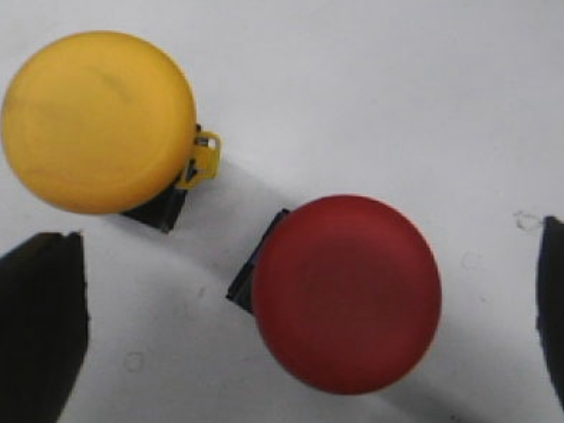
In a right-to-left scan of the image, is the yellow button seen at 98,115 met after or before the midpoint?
after
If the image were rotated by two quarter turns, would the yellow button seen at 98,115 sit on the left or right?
right
